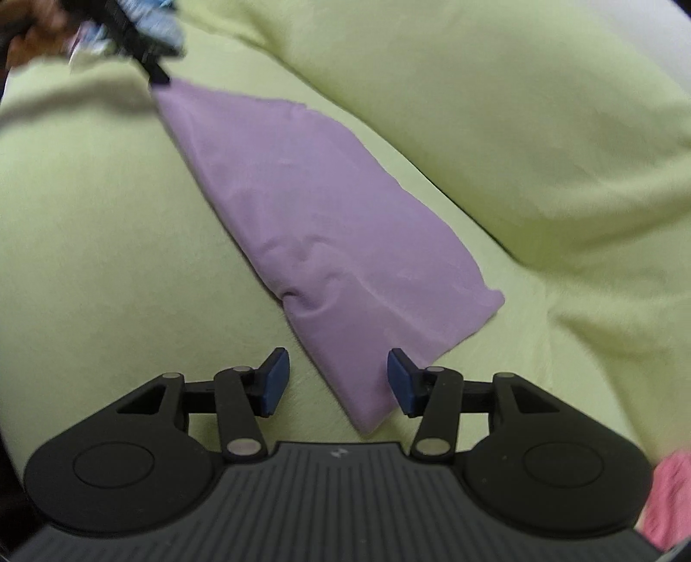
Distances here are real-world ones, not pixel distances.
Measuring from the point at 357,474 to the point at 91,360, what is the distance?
130mm

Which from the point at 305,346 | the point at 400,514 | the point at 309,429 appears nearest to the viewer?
the point at 400,514

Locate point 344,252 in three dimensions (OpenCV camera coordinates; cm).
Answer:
(0.5, -1.5, 21.7)

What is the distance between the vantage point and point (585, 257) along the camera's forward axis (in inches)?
15.55

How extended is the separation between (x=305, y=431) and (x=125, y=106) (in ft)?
1.057

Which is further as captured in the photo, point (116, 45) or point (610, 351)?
point (610, 351)

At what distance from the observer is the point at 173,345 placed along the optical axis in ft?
0.450

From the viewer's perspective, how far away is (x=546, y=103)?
348 mm

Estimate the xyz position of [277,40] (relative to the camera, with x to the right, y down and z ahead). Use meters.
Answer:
(-0.147, -0.571, 0.622)

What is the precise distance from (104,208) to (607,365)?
2.067ft

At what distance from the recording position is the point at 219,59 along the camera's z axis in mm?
437

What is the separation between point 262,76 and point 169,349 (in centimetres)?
49.3

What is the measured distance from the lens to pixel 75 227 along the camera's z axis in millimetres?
141

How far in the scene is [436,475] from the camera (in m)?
0.047

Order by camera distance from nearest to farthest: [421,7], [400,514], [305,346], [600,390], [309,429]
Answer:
[400,514] < [309,429] < [305,346] < [600,390] < [421,7]

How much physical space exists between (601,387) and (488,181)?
372 millimetres

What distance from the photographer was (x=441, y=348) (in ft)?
0.716

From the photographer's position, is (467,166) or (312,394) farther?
(467,166)

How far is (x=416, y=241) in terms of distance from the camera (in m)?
0.291

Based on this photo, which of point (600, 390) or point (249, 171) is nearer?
point (249, 171)

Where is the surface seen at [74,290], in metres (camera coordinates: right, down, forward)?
(-0.134, 0.008, 0.123)

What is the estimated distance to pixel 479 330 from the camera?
0.909 feet

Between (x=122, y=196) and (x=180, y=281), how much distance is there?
0.080 metres
